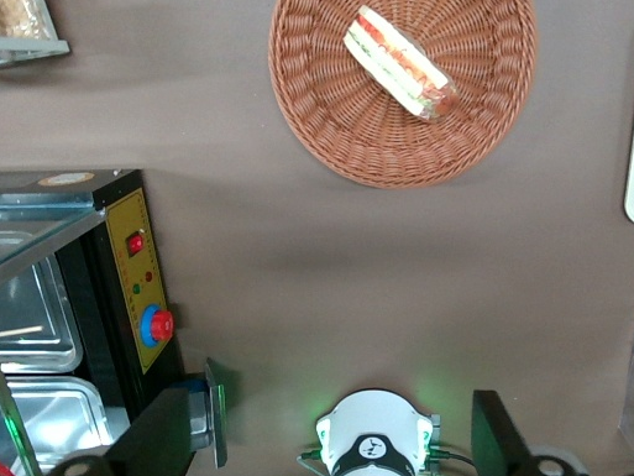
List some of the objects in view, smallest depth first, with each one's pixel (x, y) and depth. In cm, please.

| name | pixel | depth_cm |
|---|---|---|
| packaged bread | [397, 63] | 48.7 |
| metal tray | [63, 416] | 64.0 |

